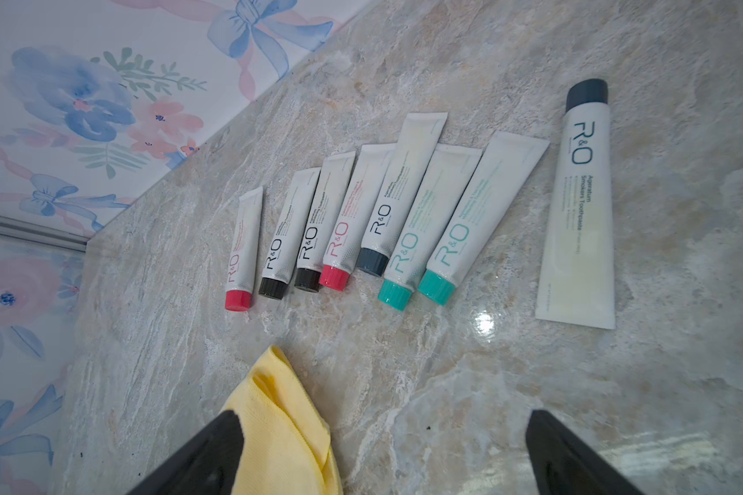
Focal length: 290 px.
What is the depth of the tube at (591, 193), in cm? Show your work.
Actual span ≈ 17.3 cm
Edge pixels: (574, 323), (606, 84)
Apparent span = √((606 − 574)² + (323 − 84)²) = 241 px
Depth = focal length × actual span / apparent span = 290 × 17.3 / 241 = 20.8 cm
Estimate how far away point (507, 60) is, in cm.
29.0
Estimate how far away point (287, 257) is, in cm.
35.2
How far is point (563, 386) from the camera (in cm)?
21.1
